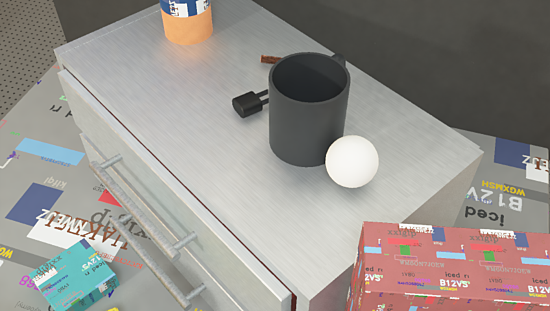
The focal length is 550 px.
In the actual world, the surface at <484, 245> is how far from the mug at pixel <307, 122>?
A: 7 inches
B: 11 inches
A
Tell me the distance from the viewpoint to the charger at pixel <250, 103>.
A: 35 inches
B: 23 inches
B
Need depth of the surface at <137, 228> from the camera.
A: 15 inches
B: 30 inches
B
How far away from the viewer does the ball at pixel <351, 161> sit?
A: 20 inches
B: 37 inches
C: 10 inches
A
Which is nearer in depth, the surface at <270, 2> or the box at pixel <74, 278>?
A: the surface at <270, 2>
B: the box at pixel <74, 278>
B
What depth would a depth sensor at the camera report for the surface at <484, 245>?
A: 8 inches
B: 4 inches
C: 16 inches
D: 2 inches
C
Looking at this photo, what's the depth of the mug at pixel <307, 122>?
A: 66 inches
B: 20 inches
C: 120 inches
D: 36 inches
B
